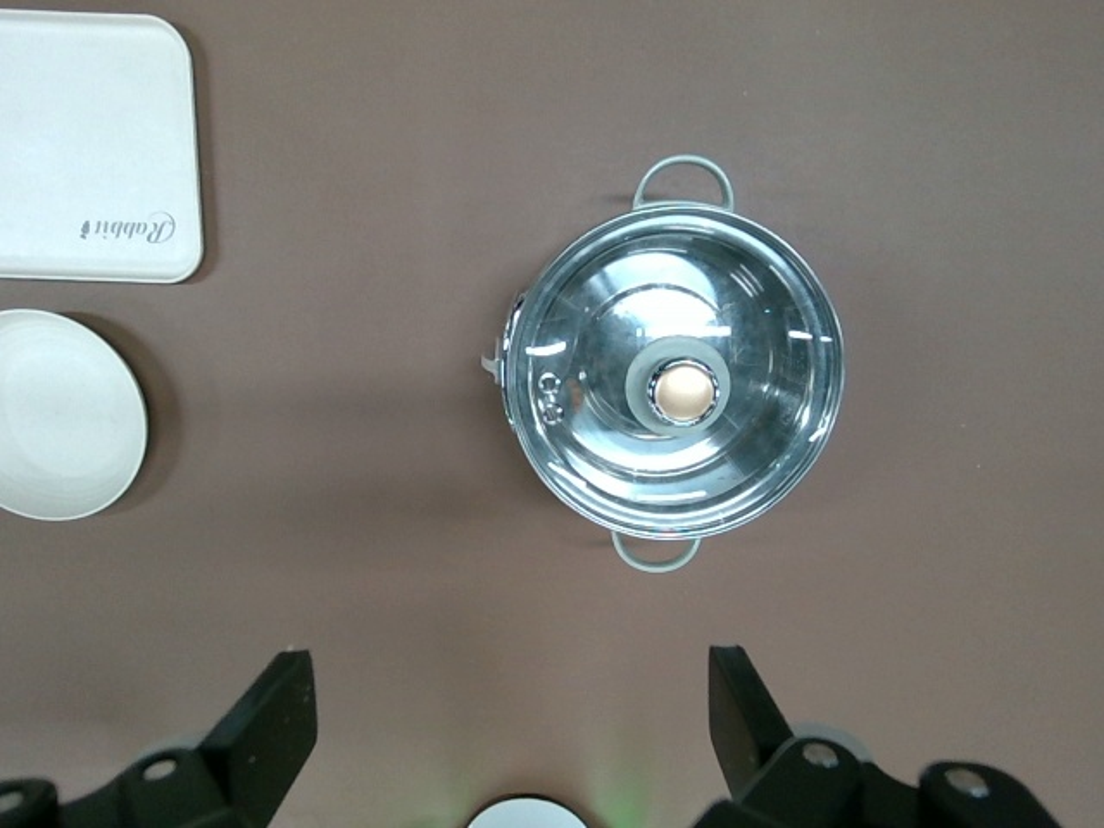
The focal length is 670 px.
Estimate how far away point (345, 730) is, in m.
0.689
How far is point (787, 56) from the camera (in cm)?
55.6
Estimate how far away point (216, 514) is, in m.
0.649
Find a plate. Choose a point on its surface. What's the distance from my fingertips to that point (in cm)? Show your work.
Where the fingertips would meet: at (512, 659), depth ≈ 16.4 cm
Plate: at (75, 430), depth ≈ 63.2 cm
Forward = object depth − fingertip depth = 63.2 − 16.4 = 46.8 cm
Right of the fingertips ≈ -44.9 cm
Down from the fingertips ≈ -4.7 cm
Distance = √(forward² + right² + down²) = √(46.8² + (-44.9)² + (-4.7)²) = 65.0 cm
